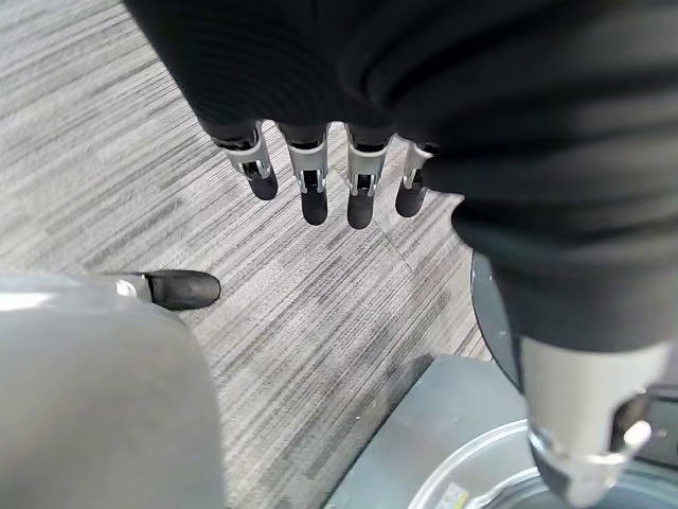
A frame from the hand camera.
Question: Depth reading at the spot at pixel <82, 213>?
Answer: Around 457 mm.

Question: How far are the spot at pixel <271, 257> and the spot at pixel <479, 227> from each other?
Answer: Best guess: 523 mm.

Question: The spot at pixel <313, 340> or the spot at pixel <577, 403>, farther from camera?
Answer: The spot at pixel <313, 340> is farther.

